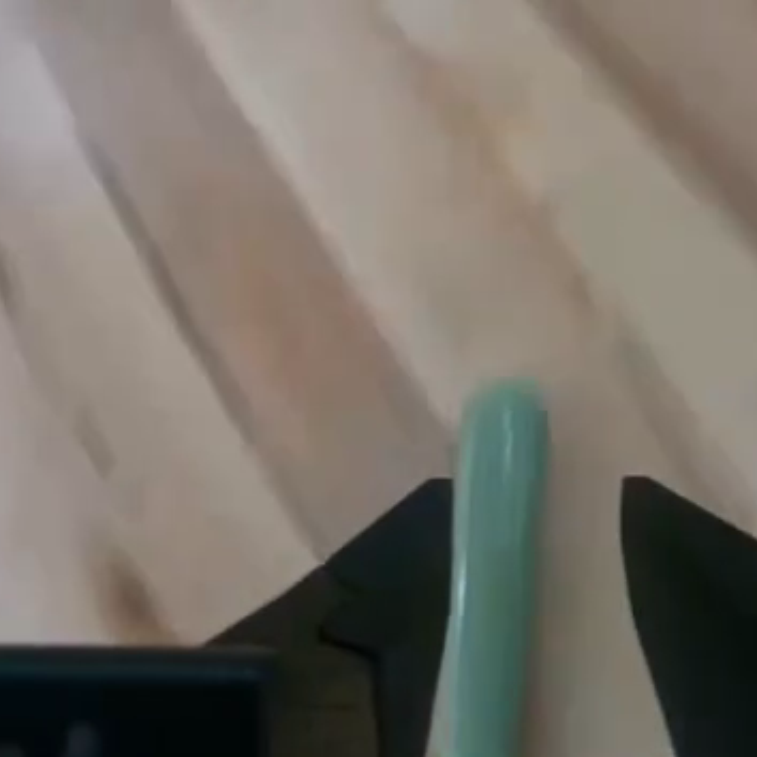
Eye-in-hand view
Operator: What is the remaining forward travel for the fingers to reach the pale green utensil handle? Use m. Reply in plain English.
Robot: Approx. 0.019 m.
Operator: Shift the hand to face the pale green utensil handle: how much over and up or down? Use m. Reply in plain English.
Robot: Shift 0.006 m to the left and 0.005 m up.
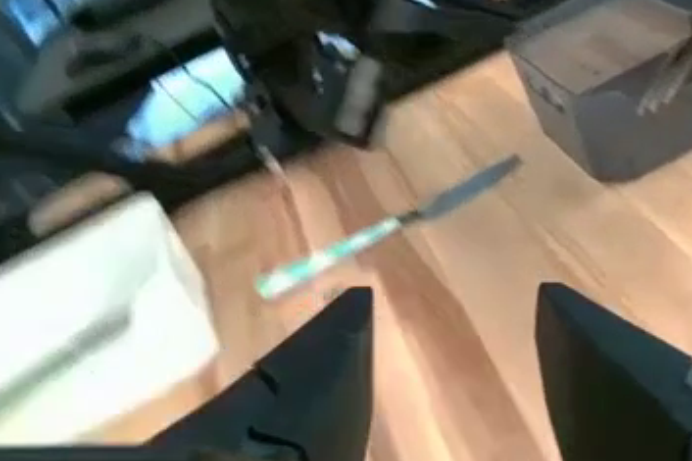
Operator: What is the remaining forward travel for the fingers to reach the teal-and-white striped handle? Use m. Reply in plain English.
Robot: Approx. 0.358 m.
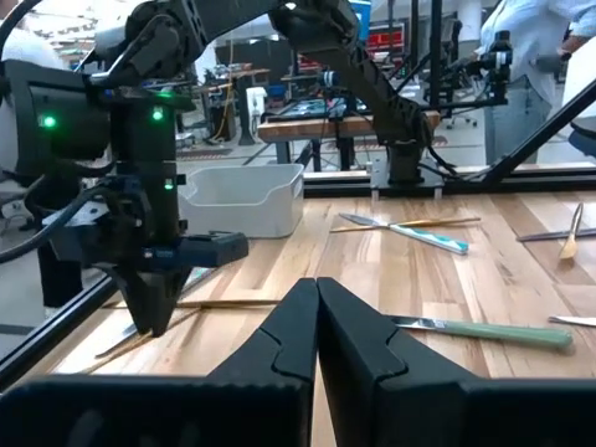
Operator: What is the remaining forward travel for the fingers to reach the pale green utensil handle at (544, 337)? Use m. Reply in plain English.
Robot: Approx. 0.185 m.
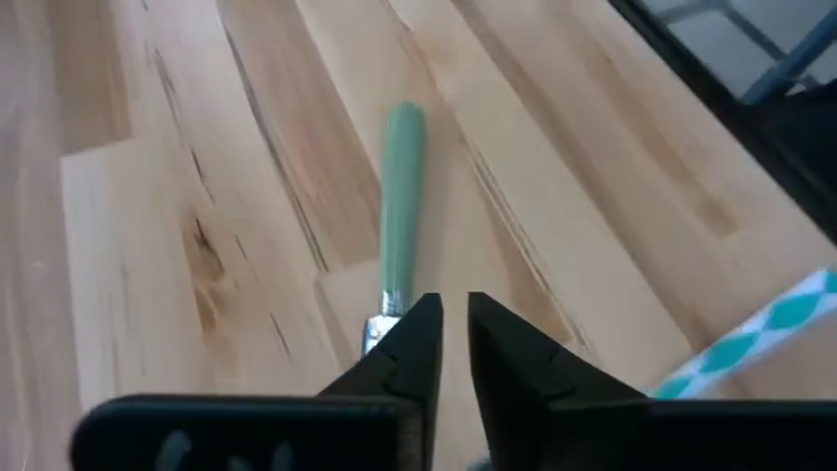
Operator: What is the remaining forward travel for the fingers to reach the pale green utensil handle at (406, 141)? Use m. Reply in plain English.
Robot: Approx. 0.086 m.
